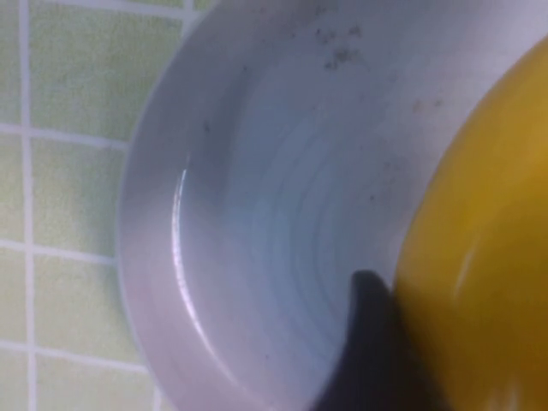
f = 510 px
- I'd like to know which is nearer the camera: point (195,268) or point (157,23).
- point (157,23)
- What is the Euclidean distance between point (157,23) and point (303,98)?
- 1.8 in
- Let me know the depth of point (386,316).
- 3.8 in
